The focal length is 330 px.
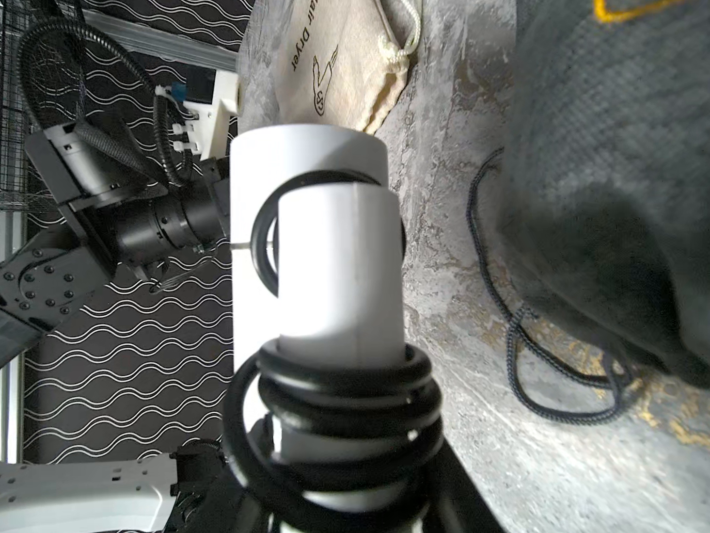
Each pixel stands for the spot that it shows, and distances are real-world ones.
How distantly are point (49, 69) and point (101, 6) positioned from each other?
0.510 ft

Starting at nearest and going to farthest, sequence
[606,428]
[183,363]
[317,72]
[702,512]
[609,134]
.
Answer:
1. [609,134]
2. [702,512]
3. [606,428]
4. [317,72]
5. [183,363]

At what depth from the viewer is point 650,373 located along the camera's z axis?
0.12 m

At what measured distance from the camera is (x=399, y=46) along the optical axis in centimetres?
23.4

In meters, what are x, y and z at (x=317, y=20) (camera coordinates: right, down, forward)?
(-0.041, -0.249, 0.342)

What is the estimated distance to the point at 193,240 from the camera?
12.63 inches

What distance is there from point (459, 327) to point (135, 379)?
0.72 m

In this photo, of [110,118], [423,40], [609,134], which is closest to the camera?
[609,134]

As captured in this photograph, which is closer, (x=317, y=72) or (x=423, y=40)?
(x=423, y=40)

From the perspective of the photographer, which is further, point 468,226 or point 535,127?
point 468,226

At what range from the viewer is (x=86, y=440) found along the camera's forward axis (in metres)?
0.62

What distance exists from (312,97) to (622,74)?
0.36m

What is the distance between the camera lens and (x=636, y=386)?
0.416ft

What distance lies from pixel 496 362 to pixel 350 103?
227 millimetres

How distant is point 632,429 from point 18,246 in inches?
32.92

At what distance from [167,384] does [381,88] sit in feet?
2.34

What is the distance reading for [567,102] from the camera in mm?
71

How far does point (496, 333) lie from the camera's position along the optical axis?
178 millimetres

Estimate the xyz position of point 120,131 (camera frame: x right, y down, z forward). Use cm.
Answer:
(-21.0, -11.3, 28.4)

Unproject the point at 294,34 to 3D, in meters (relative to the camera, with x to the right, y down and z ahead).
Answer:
(-0.078, -0.278, 0.407)

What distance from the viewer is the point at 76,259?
0.28 meters

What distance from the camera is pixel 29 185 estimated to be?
1.943ft
